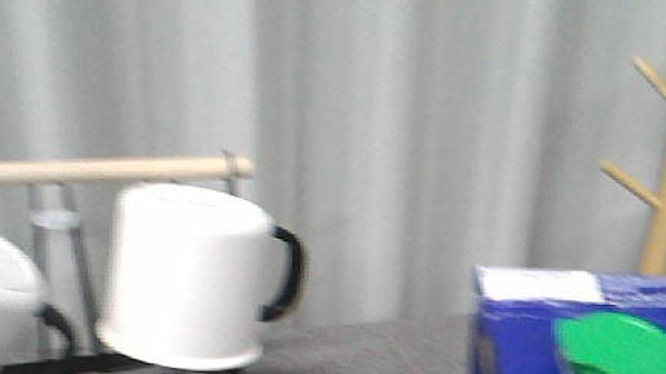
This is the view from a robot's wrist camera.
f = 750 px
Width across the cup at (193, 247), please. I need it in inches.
4.9
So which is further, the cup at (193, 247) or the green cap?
cup
